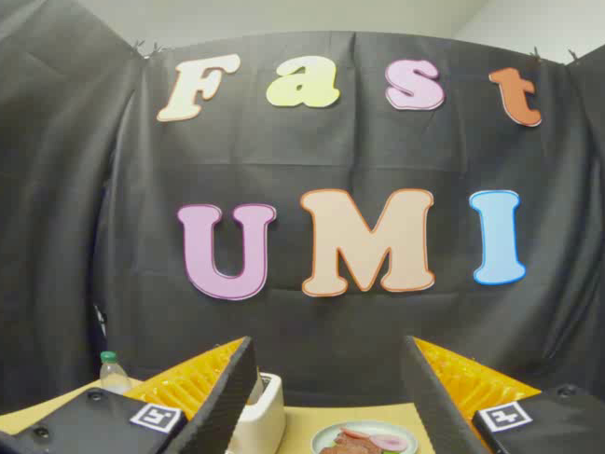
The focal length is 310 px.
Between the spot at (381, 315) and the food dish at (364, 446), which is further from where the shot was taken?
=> The spot at (381, 315).
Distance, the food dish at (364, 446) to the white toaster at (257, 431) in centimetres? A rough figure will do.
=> 22 cm.
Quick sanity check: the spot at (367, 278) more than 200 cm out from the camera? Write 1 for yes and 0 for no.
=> 0
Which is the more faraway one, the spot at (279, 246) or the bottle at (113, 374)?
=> The spot at (279, 246).
